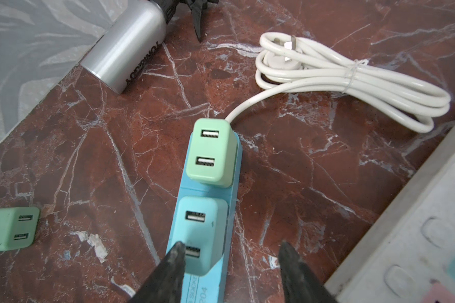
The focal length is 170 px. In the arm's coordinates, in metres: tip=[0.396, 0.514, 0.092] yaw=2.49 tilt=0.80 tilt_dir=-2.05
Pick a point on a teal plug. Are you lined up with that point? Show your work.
Teal plug: at (201, 230)
Spot straight below the gripper: (241, 233)
Offset right in the image: about -0.017 m
Offset up in the image: about 0.009 m
Image right, in the arm's axes = (cos(yaw), sin(yaw)) = (cos(2.49), sin(2.49)) = (-0.795, 0.606)
Image up, in the arm's axes = (-sin(yaw), cos(yaw)) = (-0.606, -0.795)
Move = offset right * image right + offset up * image up = -0.017 * (-0.795, 0.606) + 0.009 * (-0.606, -0.795) = (0.008, -0.017) m
Target = tip + move = (0.396, 0.514) + (0.008, -0.017) = (0.404, 0.497) m
Distance to move = sqrt(0.008^2 + (-0.017)^2) = 0.019 m
Lined up (within 0.02 m)? 0.019 < 0.02, so yes
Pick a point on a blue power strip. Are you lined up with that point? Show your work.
Blue power strip: at (203, 286)
Spot straight below the gripper: (241, 233)
Offset right in the image: about -0.027 m
Offset up in the image: about -0.033 m
Image right, in the arm's axes = (cos(yaw), sin(yaw)) = (cos(2.49), sin(2.49)) = (-0.795, 0.606)
Image up, in the arm's axes = (-sin(yaw), cos(yaw)) = (-0.606, -0.795)
Move = offset right * image right + offset up * image up = -0.027 * (-0.795, 0.606) + (-0.033) * (-0.606, -0.795) = (0.041, 0.010) m
Target = tip + move = (0.396, 0.514) + (0.041, 0.010) = (0.437, 0.524) m
Distance to move = sqrt(0.041^2 + 0.010^2) = 0.042 m
Lined up (within 0.02 m)? 0.042 >= 0.02, so no
